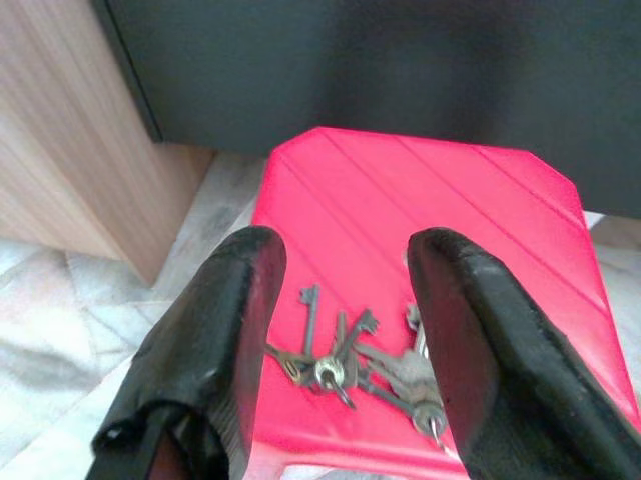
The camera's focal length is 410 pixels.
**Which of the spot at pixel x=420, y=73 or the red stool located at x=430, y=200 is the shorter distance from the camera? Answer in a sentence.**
Between the spot at pixel x=420, y=73 and the red stool located at x=430, y=200, the lens is nearest to the red stool located at x=430, y=200.

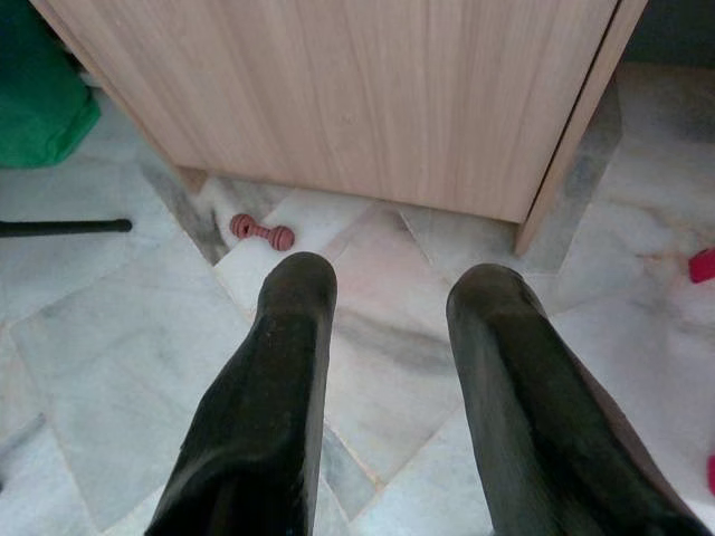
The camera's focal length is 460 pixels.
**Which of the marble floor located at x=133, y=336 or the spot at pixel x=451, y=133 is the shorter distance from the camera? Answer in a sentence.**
Between the marble floor located at x=133, y=336 and the spot at pixel x=451, y=133, the lens is nearest to the spot at pixel x=451, y=133.

